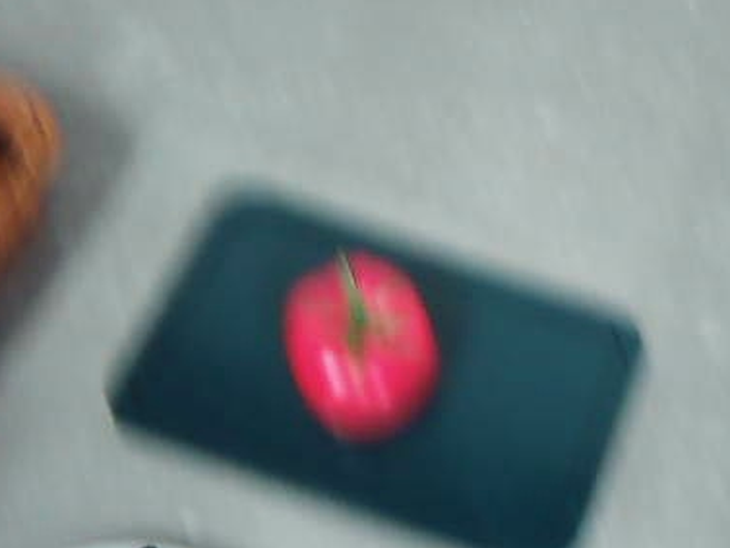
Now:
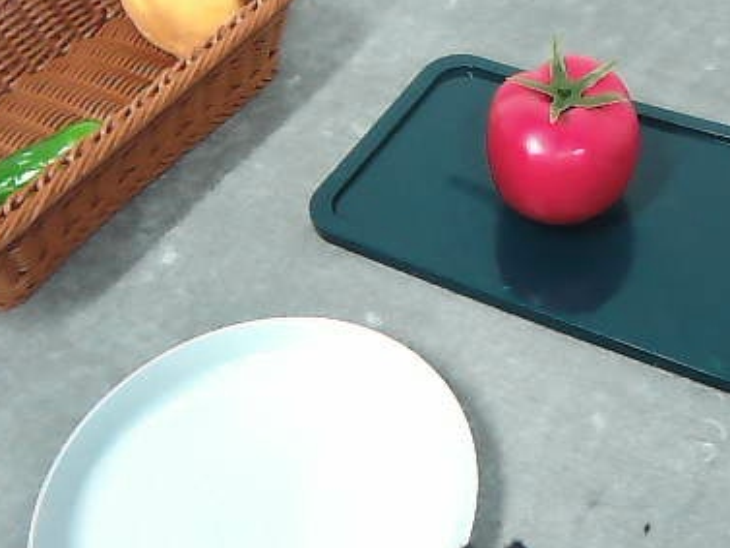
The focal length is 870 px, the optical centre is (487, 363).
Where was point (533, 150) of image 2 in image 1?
[333, 376]
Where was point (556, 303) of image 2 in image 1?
[368, 494]
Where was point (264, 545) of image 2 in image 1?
out of view
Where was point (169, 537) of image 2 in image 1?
out of view
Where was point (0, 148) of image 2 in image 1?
out of view
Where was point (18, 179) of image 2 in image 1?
out of view
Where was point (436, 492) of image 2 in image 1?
out of view
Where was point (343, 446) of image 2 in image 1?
out of view
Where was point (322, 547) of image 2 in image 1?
out of view
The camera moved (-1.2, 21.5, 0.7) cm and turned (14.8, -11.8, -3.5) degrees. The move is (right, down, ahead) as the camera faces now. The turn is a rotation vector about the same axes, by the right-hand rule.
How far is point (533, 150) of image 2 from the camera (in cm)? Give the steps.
In image 1: (333, 376)
Lens distortion: small
With the camera's turn undone = (333, 376) rotated by (-14.8, 11.8, 3.5) degrees = (505, 601)
Disparity in y = 601 − 150 = 451 px
Pixels from centre = 601 − 363 = 238 px
Depth = (focal length × move down − pixels from centre × move ahead) / disparity = (870 × 21.5 − 238 × 0.7) / 451 = (18705 − 166.6) / 451 = 18538.4 / 451 = 41.1 cm
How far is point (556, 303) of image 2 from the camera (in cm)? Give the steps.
In image 1: (368, 494)
Lens distortion: small
With the camera's turn undone = (368, 494) rotated by (-14.8, 11.8, 3.5) degrees = (531, 735)
Disparity in y = 735 − 303 = 432 px
Pixels from centre = 735 − 363 = 372 px
Depth = (focal length × move down − pixels from centre × move ahead) / disparity = (870 × 21.5 − 372 × 0.7) / 432 = (18705 − 260.4) / 432 = 18444.6 / 432 = 42.7 cm
